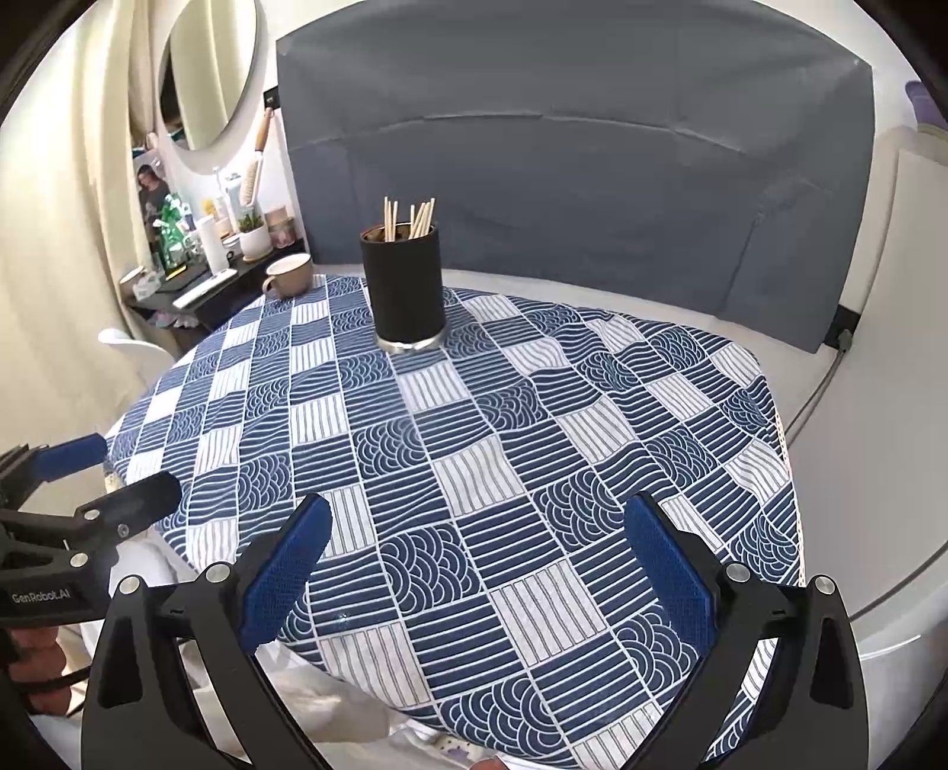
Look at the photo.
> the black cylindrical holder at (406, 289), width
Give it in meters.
0.101
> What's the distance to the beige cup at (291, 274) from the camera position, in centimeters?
64.4
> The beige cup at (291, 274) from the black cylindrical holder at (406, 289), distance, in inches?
13.9
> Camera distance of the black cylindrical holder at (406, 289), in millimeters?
456
